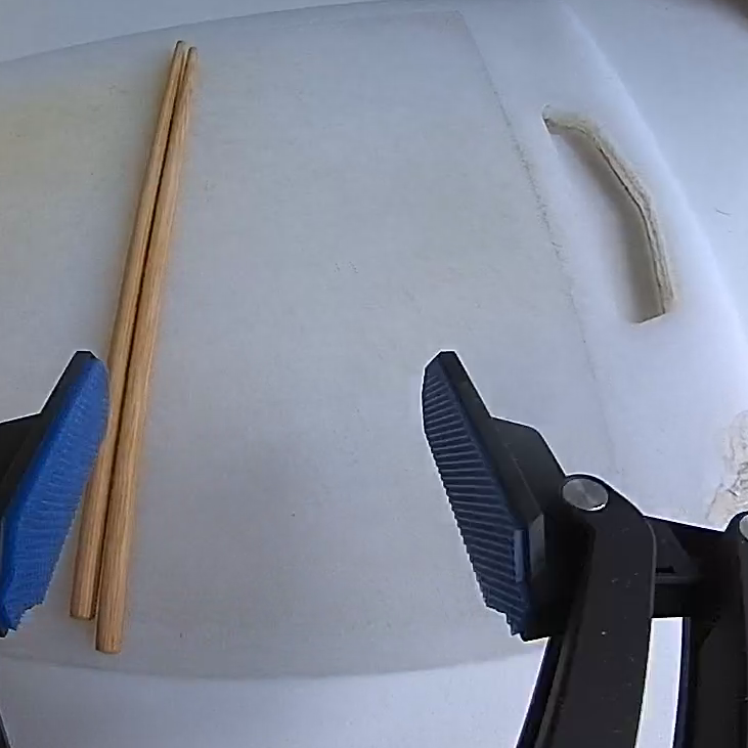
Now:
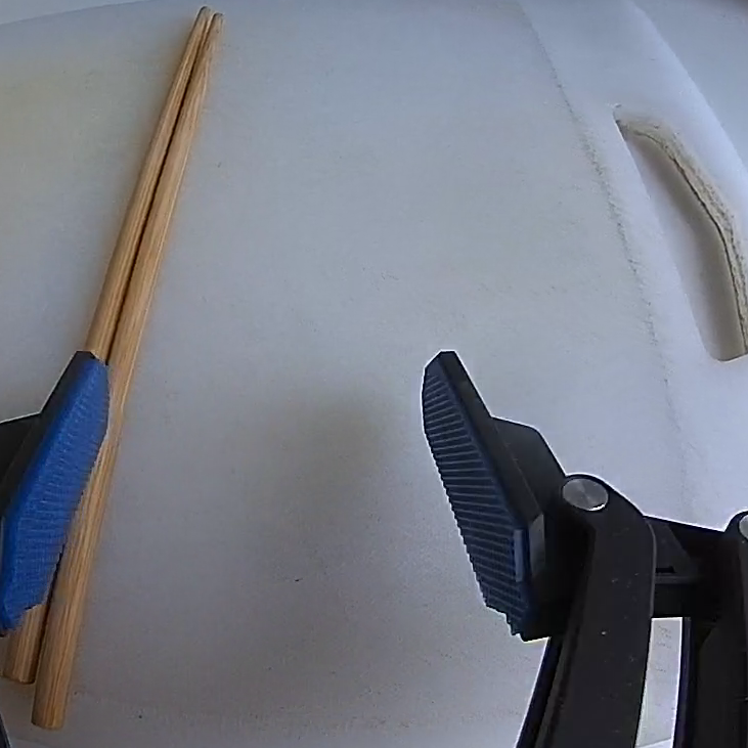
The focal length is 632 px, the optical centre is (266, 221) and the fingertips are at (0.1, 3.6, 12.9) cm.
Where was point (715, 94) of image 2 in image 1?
[641, 87]
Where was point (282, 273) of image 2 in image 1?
[269, 272]
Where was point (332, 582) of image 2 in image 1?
[328, 516]
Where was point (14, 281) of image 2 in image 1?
[43, 294]
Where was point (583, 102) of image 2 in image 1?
[516, 106]
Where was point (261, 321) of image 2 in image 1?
[255, 313]
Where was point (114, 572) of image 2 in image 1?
[151, 521]
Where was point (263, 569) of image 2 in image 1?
[273, 509]
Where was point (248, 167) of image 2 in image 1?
[231, 184]
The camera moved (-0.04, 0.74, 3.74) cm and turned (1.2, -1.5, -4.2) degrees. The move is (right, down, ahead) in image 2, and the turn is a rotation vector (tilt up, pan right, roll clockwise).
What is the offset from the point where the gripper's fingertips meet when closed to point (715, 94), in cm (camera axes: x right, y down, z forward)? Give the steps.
In image 1: (641, 87)
Lens distortion: too large to triangulate
Estimated depth ≈ 20.7 cm
Right of the camera ≈ 18.4 cm
Down from the camera ≈ -5.2 cm
Offset = (right, down, depth) − fingertips = (18.4, -5.2, 20.7) − (0.1, 3.6, 12.9) = (18.3, -8.8, 7.8) cm
If I closed now, would that point be between the fingertips? no
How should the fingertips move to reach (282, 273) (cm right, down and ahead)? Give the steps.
In image 1: (269, 272)
Lens distortion: small
With the camera's turn undone = (269, 272) rotated by (-1.2, 1.5, 4.2) degrees = (281, 286)
Parallax in y = 286 − 273 = 13 px
Pixels from centre = 286 − 221 = 65 px
Depth = (focal length × move down − pixels from centre × move ahead) ÷ parallax = (632 × 0.74 − 65 × 3.74) ÷ 13 = (467.68 − 243.1) ÷ 13 = 224.58 ÷ 13 = 17.3 cm
Right of the camera = (x − centre x) × depth ÷ focal length = (282 − 266) × 17.3 ÷ 632 = 0.4 cm
Down from the camera = (y − centre y) × depth ÷ focal length = (273 − 221) × 17.3 ÷ 632 = 1.4 cm
Offset = (right, down, depth) − fingertips = (0.4, 1.4, 17.3) − (0.1, 3.6, 12.9) = (0.3, -2.2, 4.4) cm
If I closed now, would that point be between the fingertips? no
